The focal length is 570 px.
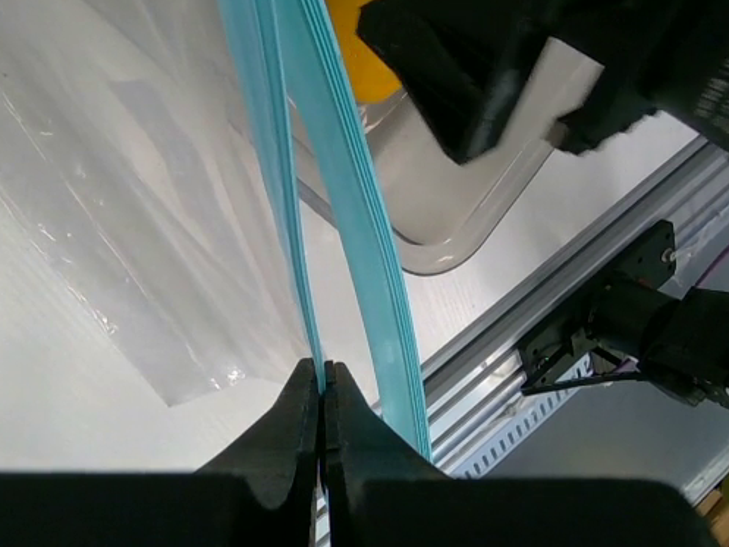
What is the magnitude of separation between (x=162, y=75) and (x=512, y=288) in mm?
324

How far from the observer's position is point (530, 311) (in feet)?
1.667

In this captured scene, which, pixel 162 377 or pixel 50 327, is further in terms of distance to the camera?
pixel 162 377

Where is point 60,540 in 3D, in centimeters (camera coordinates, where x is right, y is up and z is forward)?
(-1.6, -1.4, 2.9)

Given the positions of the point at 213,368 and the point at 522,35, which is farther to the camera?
the point at 213,368

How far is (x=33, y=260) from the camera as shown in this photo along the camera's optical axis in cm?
28.2

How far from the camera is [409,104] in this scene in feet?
1.213

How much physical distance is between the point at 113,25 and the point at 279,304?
7.20 inches

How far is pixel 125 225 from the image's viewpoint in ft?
0.987

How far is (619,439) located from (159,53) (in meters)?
0.648

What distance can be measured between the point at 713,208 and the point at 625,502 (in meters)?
0.675

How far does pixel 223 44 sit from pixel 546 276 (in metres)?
0.335

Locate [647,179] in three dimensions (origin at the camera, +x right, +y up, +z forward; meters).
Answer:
(0.256, 0.085, 0.533)

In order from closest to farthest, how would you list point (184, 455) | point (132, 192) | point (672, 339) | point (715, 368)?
point (132, 192)
point (184, 455)
point (715, 368)
point (672, 339)

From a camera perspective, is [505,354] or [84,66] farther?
[505,354]

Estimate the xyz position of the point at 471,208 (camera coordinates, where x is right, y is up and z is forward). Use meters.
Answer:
(0.058, 0.035, 0.315)

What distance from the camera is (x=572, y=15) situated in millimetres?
160

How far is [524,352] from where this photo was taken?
515 mm

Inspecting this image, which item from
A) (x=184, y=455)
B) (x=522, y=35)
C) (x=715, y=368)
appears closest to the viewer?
(x=522, y=35)

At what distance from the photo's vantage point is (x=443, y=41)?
19.6 centimetres

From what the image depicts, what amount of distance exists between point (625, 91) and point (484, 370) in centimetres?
35.6

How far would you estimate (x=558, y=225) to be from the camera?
0.490 meters

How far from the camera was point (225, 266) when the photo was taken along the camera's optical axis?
341 mm
